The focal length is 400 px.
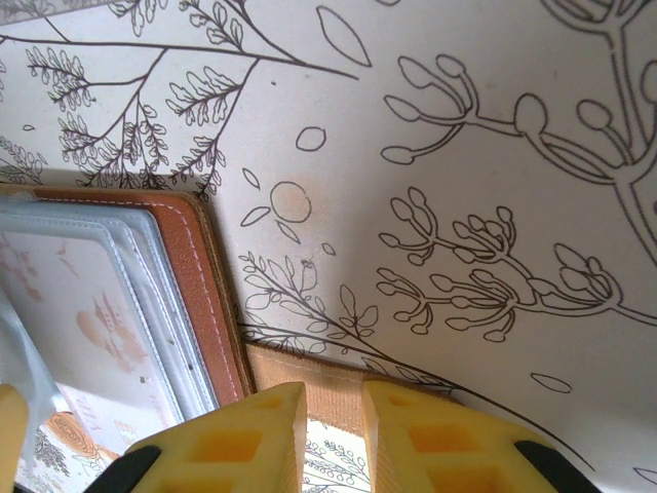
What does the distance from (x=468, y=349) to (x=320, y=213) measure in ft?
0.13

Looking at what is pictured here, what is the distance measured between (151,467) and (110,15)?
0.08 meters

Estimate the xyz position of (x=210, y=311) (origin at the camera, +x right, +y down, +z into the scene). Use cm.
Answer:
(-2.9, 1.6, 9.6)

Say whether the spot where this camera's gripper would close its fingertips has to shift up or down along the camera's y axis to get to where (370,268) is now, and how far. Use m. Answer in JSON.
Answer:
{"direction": "up", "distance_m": 0.031}

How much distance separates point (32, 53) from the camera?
90 millimetres

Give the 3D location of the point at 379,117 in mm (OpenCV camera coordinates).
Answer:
(8, -21, 64)

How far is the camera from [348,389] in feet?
0.32

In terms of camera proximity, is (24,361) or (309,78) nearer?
(309,78)

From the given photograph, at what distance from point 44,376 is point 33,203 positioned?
0.08 meters

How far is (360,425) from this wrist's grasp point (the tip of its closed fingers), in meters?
0.01

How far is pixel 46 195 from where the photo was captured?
0.350 feet

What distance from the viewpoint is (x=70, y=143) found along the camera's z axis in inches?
3.89

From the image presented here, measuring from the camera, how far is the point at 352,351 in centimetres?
9.0

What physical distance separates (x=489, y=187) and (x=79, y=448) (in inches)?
9.52

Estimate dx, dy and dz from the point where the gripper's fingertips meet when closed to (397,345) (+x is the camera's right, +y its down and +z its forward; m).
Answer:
(0.013, -0.015, -0.009)

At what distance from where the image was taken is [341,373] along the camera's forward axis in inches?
3.73

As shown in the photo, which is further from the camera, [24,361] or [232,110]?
[24,361]

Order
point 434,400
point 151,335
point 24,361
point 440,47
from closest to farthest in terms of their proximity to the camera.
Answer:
point 440,47 < point 434,400 < point 151,335 < point 24,361

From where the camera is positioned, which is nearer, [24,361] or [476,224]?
[476,224]

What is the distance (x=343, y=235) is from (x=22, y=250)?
0.09 metres

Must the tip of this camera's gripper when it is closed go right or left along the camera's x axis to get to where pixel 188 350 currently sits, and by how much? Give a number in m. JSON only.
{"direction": "left", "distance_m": 0.038}

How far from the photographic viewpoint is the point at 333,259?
8.1 cm

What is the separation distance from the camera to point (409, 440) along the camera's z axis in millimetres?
65

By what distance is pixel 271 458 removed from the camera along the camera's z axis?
0.06 m

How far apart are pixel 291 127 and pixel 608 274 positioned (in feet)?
0.18

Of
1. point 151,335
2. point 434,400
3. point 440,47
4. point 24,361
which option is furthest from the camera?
point 24,361

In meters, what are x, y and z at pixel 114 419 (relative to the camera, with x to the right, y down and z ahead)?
(-0.076, 0.060, 0.138)
